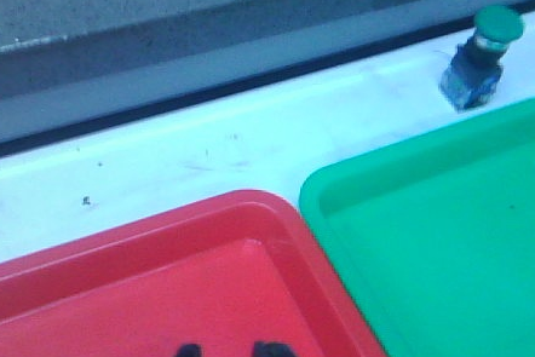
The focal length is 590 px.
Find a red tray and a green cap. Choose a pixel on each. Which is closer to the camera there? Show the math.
Red tray: pixel (23, 356), depth ~ 36.8 cm
Green cap: pixel (499, 23), depth ~ 46.7 cm
Compare the depths: 36.8 < 46.7
Closer: red tray
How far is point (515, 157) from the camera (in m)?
0.494
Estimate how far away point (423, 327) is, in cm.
40.1
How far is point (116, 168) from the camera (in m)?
0.457
